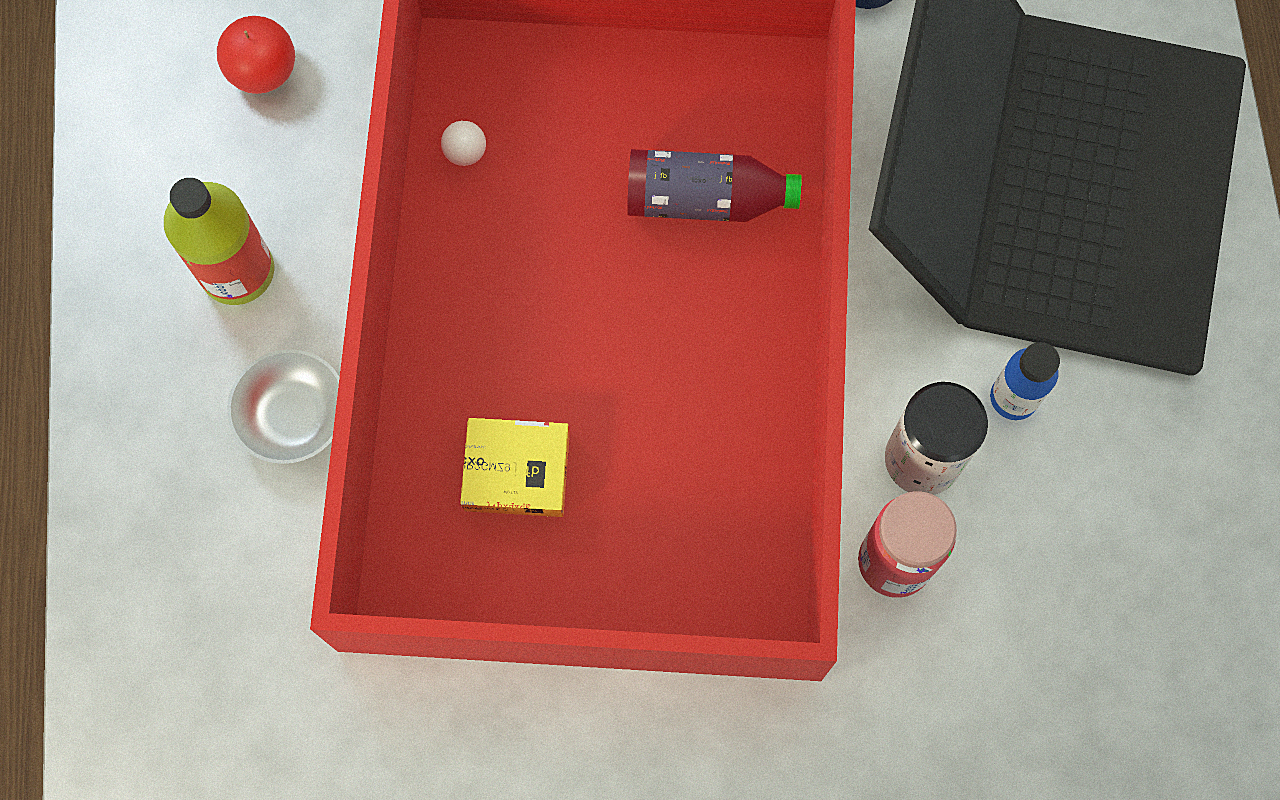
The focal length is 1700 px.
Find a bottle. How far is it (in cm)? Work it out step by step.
Location: (1025, 381)
Edges: (1006, 365), (1046, 395)
Span in the image = sqrt((1046 - 1006)^2 + (395 - 365)^2) = 50 px
Real span: about 4.0 cm
Distance from the camera = focal length * real span / span in the image = 1700 * 4.0 / 50 = 136.0 cm
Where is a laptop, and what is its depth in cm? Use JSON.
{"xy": [1061, 180], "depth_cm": 150.9}
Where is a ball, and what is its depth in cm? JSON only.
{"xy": [463, 143], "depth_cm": 149.2}
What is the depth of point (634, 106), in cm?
154.3
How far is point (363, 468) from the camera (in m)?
1.404
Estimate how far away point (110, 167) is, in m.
1.531
